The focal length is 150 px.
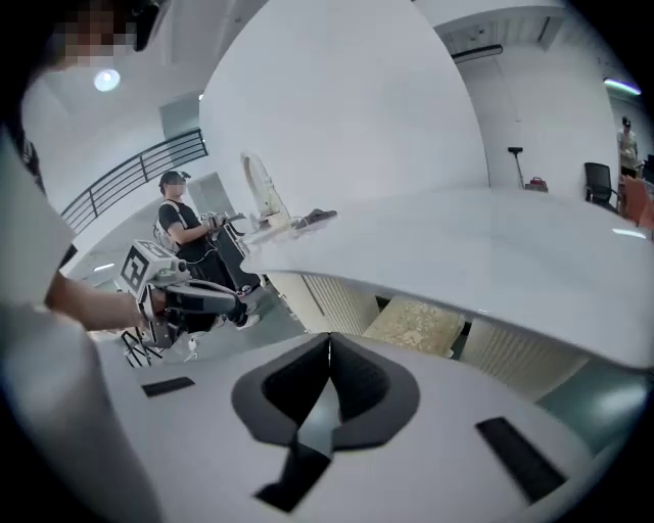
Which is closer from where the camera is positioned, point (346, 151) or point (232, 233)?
point (346, 151)

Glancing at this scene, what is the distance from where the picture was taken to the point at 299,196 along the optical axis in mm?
1043

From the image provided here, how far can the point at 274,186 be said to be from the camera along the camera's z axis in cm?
119.0

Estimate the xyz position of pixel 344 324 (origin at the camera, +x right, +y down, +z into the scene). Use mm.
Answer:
(70, 277, 605)

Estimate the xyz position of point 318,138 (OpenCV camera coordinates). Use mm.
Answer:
(-51, -620, 684)

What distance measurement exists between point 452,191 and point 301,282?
0.600 metres

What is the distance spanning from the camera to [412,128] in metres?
0.408

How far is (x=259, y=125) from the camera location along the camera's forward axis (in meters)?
0.898

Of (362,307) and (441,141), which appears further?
(362,307)

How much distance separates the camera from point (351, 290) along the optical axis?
1.913ft

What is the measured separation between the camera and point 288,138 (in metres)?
0.804

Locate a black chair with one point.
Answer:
(600, 187)

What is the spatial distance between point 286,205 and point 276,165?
1.072 ft

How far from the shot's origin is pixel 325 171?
0.780 m

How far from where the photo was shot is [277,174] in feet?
3.504

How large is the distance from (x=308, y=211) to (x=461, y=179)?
2.976ft

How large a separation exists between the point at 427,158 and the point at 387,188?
20.8cm

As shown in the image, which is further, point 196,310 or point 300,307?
point 300,307
